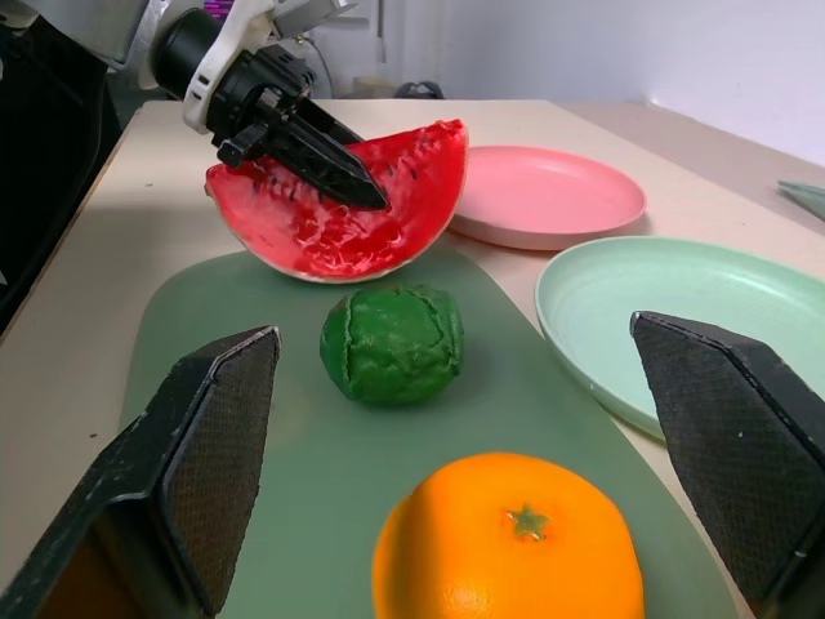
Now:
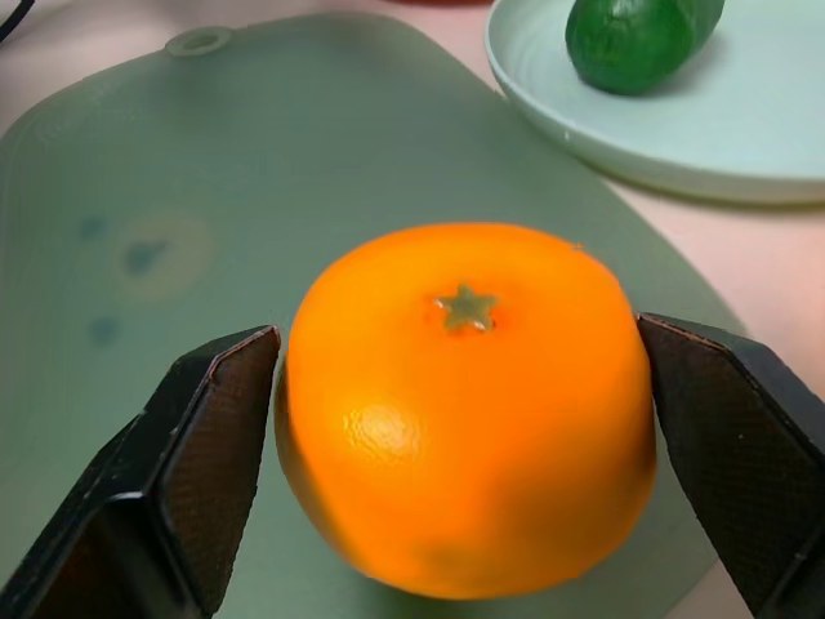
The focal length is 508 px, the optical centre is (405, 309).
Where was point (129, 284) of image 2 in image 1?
hidden
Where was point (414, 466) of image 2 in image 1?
out of view
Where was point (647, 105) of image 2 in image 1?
hidden
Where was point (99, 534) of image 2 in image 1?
on the gripper
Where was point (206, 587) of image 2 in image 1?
on the gripper
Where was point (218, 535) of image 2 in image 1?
on the gripper
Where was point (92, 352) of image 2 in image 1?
hidden
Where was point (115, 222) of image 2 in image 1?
hidden
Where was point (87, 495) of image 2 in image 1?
on the gripper
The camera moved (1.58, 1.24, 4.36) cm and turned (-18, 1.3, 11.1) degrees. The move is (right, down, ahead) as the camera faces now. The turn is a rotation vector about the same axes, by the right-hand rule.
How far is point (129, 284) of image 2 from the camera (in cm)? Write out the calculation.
Same point in image 1: hidden, so can't triangulate
Depth ≈ 18.5 cm
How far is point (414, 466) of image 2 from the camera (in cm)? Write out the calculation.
Same point in image 1: out of view, so can't triangulate
Depth ≈ 7.0 cm
